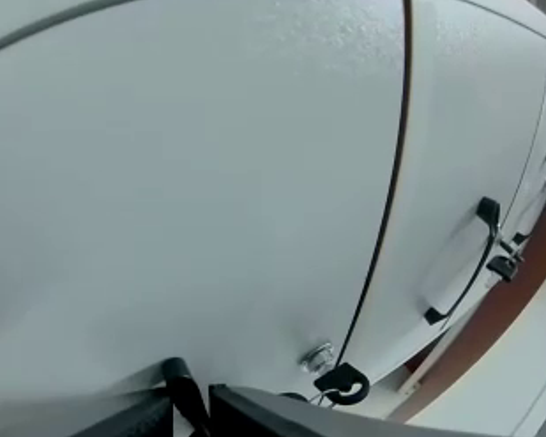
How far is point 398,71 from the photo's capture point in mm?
88

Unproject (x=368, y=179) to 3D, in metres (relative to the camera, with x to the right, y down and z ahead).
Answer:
(0.029, -0.012, 0.086)

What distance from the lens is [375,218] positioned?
0.321 feet

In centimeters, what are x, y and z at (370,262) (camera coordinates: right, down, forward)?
(4.0, 1.7, 11.2)

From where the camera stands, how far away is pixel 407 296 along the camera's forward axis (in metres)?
0.159

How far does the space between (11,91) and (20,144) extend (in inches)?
0.49

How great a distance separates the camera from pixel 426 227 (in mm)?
125

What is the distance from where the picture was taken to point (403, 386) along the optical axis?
65.5 centimetres

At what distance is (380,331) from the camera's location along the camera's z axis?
0.555 ft

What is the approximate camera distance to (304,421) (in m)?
0.070

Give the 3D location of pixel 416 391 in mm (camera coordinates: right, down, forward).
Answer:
(466, 495, 717)

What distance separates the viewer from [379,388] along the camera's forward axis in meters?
0.690

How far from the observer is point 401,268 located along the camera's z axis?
5.19 inches

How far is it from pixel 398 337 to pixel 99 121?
0.773 ft

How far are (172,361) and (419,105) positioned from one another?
0.135 meters
